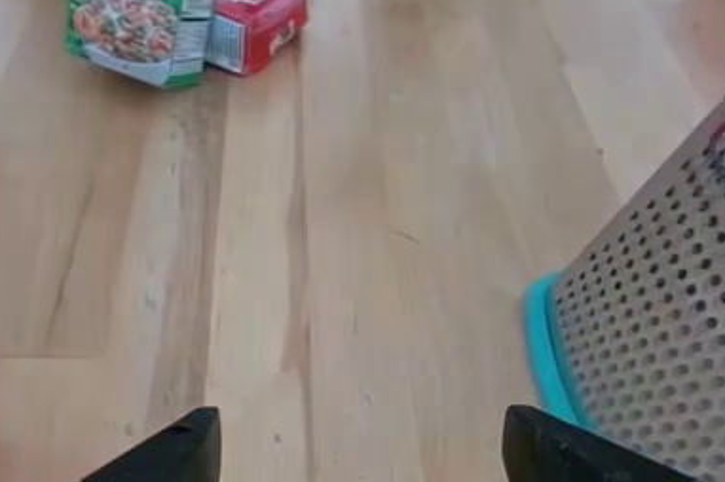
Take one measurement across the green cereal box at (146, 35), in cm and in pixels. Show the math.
Physical size ≈ 8.2 cm
Endpoints: (67, 35), (205, 35)
Apparent size = 205 - 67 = 138 px
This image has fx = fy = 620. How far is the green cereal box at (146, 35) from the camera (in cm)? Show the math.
Depth = focal length × physical size / apparent size = 620 × 8.2 / 138 = 36.8 cm
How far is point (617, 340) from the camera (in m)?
0.24
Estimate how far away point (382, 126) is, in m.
0.38
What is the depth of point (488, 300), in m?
0.31
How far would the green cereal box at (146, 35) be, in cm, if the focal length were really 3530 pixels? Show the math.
Depth = focal length × physical size / apparent size = 3530 × 8.2 / 138 = 209.8 cm
